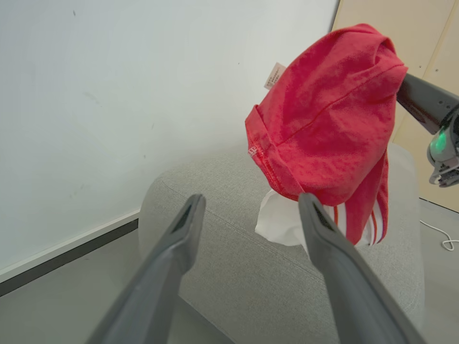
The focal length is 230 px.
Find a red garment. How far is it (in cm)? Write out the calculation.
Location: (321, 121)
Edge pixels: (246, 119), (390, 137)
Size in the image = √((390 − 246)² + (137 − 119)²) = 145 px
Physical size ≈ 12.2 cm
Distance = focal length × physical size / size in the image = 230 × 12.2 / 145 = 19.4 cm
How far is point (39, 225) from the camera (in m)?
0.543
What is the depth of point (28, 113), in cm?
44.5
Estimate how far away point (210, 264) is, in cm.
41.4
